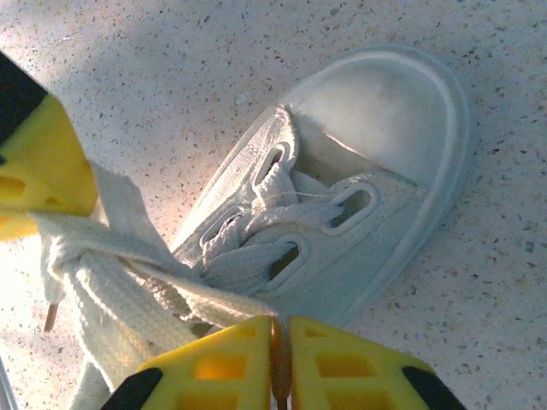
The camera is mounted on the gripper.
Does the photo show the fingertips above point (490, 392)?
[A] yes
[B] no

A

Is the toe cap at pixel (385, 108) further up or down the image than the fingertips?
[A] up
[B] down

A

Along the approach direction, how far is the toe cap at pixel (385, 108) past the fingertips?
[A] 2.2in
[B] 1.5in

A

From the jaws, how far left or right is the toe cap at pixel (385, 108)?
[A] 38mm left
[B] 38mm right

B

